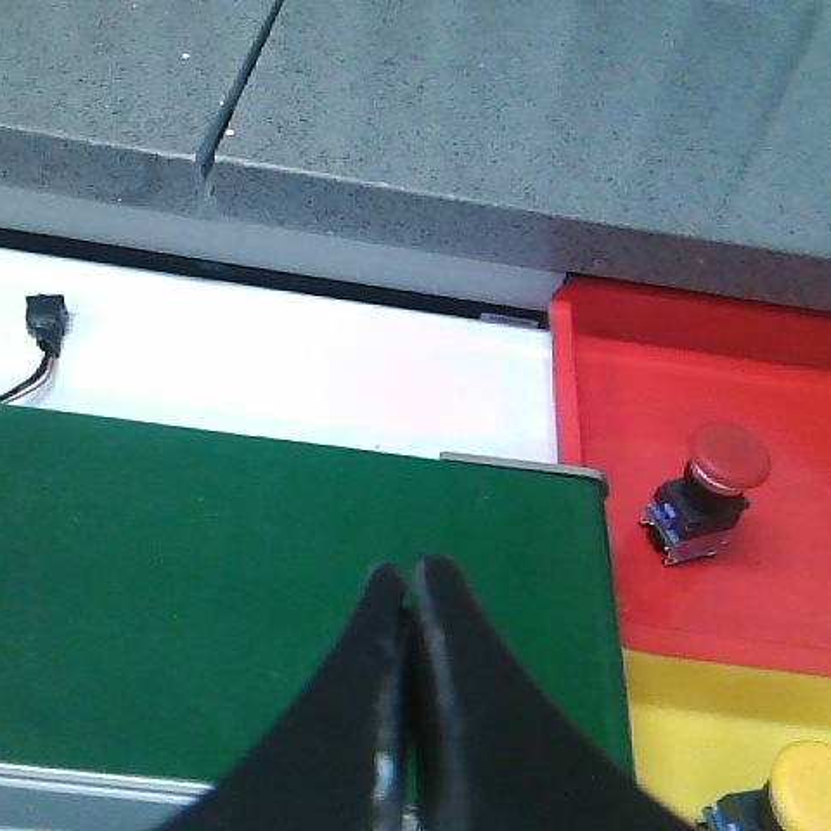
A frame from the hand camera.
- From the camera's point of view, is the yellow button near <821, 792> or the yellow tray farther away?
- the yellow tray
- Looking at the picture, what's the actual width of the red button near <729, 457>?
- roughly 3.5 centimeters
